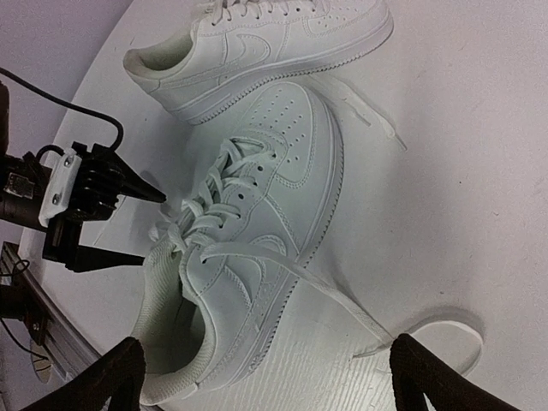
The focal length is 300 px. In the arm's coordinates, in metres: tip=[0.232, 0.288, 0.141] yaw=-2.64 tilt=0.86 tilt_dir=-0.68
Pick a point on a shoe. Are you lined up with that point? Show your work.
Shoe: at (244, 44)
Going straight down, the gripper lands at: (343, 319)
Offset right in the image ≈ -0.055 m
Offset up in the image ≈ 0.238 m
Image right, in the arm's axes = (cos(yaw), sin(yaw)) = (cos(-2.64), sin(-2.64)) = (-0.877, -0.481)
Image up, in the arm's axes = (-sin(yaw), cos(yaw)) = (0.481, -0.877)
Move = offset right * image right + offset up * image up = -0.055 * (-0.877, -0.481) + 0.238 * (0.481, -0.877) = (0.163, -0.182) m
Goal = tip + move = (0.232, 0.288) + (0.163, -0.182) = (0.395, 0.106) m
Distance to move = sqrt(0.163^2 + (-0.182)^2) = 0.244 m
Lined up (within 0.02 m)? 0.244 >= 0.02, so no
